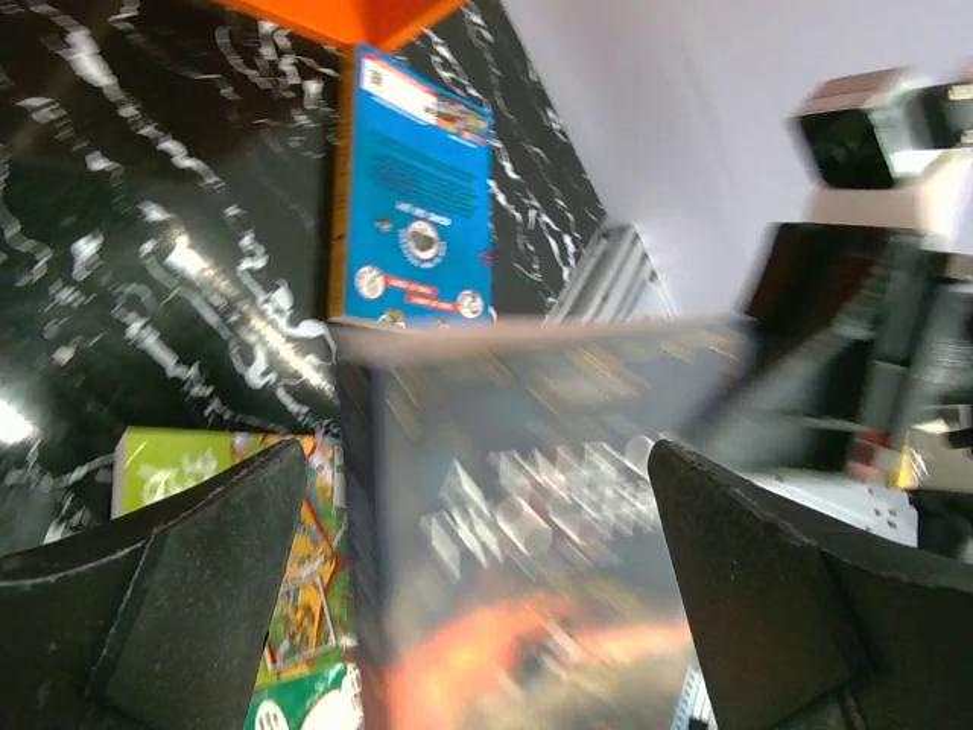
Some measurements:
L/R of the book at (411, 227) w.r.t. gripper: left
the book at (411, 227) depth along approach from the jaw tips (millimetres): 284
